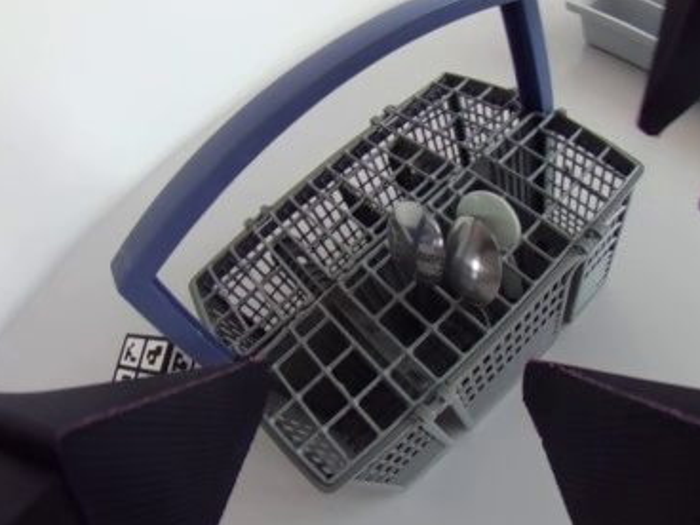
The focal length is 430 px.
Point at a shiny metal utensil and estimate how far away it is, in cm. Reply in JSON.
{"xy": [476, 265], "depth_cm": 16.1}
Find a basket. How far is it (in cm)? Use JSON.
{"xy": [400, 360], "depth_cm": 17.2}
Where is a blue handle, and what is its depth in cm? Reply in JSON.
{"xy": [449, 2], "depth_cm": 13.8}
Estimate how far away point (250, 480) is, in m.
0.277
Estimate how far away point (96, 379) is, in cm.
36.6
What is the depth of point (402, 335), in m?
0.185
